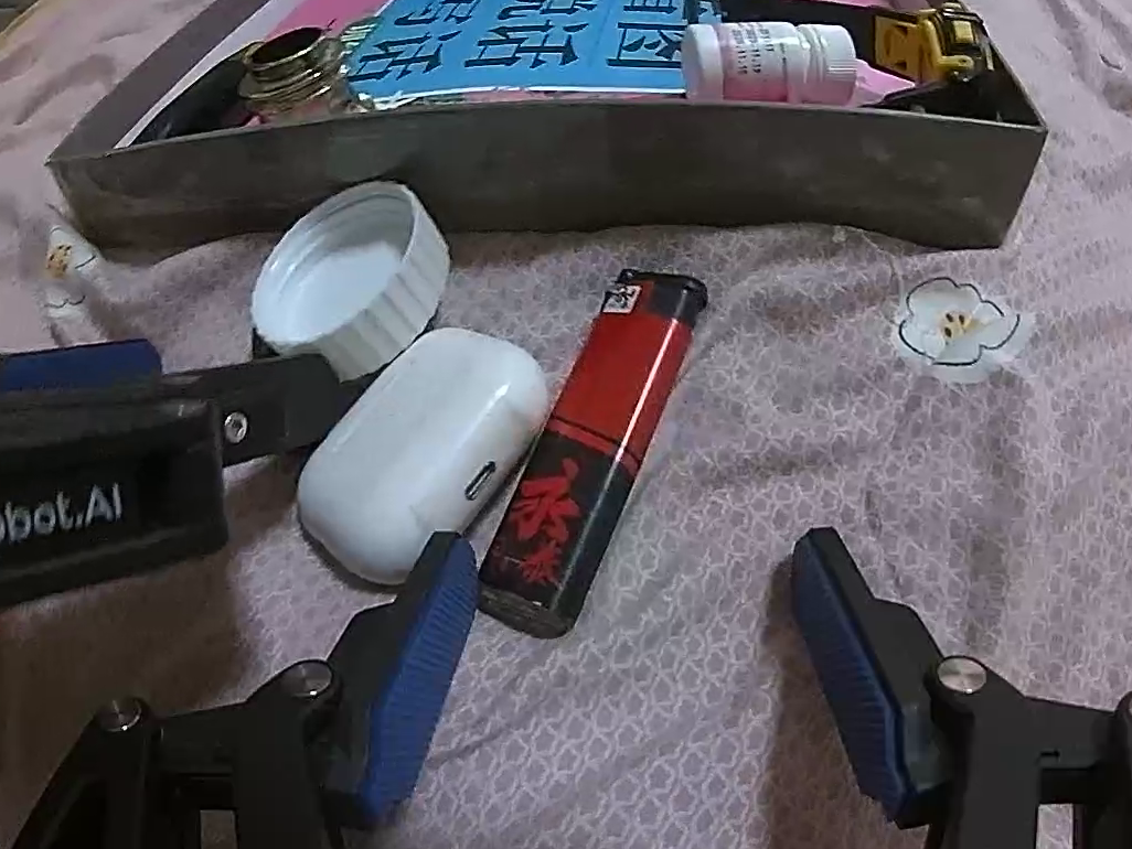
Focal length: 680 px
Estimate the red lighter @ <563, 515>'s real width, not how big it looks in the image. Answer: The width across the red lighter @ <563, 515> works out to 2.0 cm.
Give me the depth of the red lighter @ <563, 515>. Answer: Measured from the camera, the red lighter @ <563, 515> is 12.3 cm away.
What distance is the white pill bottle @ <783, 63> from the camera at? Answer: From the lens, the white pill bottle @ <783, 63> is about 16.8 cm away.
